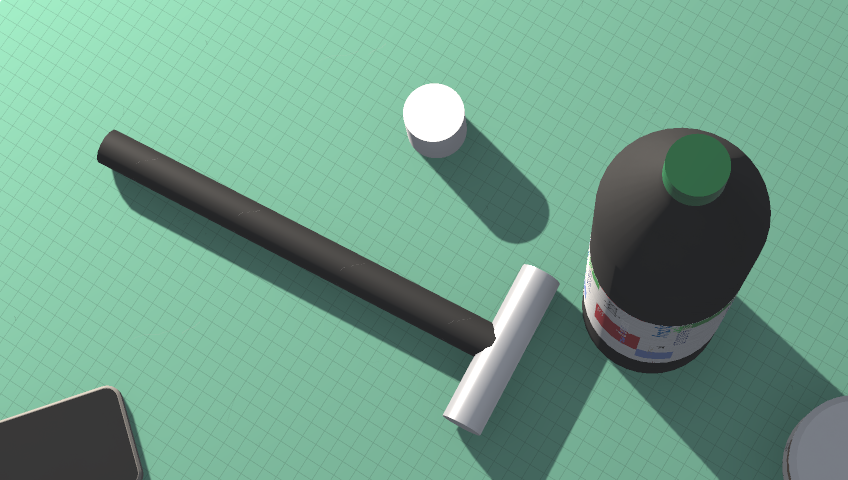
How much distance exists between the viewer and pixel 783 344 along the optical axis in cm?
100.9

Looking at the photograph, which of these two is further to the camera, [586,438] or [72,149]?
[72,149]

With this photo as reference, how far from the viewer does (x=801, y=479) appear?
95.3cm

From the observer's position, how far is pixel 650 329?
87.6cm

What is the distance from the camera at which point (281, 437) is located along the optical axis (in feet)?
3.335

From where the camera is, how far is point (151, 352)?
1036mm

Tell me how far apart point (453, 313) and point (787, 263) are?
0.719 ft

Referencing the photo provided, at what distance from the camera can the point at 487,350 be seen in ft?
3.268

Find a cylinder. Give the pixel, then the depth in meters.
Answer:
(435, 120), 1.025 meters

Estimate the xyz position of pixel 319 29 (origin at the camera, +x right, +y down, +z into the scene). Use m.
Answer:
(-0.072, -0.144, 1.084)

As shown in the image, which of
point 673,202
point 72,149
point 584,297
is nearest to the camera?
point 673,202

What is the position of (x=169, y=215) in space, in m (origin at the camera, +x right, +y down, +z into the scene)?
(-0.170, -0.016, 1.059)

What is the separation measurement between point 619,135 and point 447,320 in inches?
6.84

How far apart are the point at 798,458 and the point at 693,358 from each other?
9.3 centimetres

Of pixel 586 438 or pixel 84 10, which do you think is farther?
pixel 84 10

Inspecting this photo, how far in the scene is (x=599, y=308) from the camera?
3.004 ft

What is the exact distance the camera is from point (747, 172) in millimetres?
779

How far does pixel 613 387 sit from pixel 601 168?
0.146m
